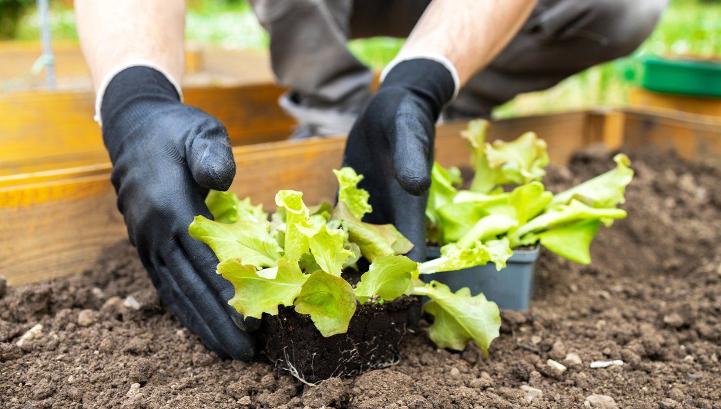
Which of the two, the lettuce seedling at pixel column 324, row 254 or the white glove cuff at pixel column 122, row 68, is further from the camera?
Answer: The white glove cuff
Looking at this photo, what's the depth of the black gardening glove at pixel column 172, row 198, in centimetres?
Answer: 69.0 cm
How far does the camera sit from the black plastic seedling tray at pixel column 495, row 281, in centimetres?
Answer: 76.1 cm
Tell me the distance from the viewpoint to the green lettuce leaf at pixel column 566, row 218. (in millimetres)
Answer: 754 mm
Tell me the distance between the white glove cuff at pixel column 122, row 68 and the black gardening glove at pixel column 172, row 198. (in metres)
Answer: 0.148 m
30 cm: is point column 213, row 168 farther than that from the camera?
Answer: Yep
